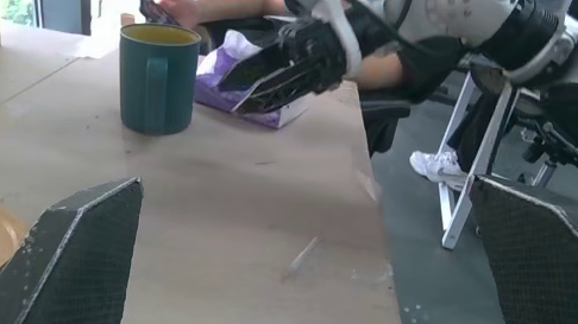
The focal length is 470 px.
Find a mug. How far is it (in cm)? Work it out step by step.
Position in the image: (157, 55)
Endpoints: (120, 79), (194, 79)
Size in the image = 194 − 120 = 74 px
Physical size ≈ 6.5 cm
Depth = focal length × physical size / size in the image = 470 × 6.5 / 74 = 41.3 cm
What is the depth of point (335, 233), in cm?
35.2
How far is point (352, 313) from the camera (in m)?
0.28
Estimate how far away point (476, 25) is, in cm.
35.7
